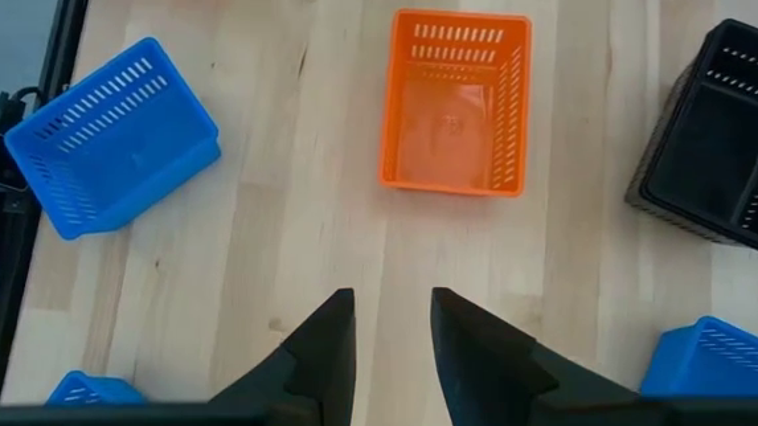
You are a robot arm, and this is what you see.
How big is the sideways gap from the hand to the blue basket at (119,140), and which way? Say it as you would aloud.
twenty-four centimetres left
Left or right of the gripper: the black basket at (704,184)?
right
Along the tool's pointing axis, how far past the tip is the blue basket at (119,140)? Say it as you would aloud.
thirty-two centimetres
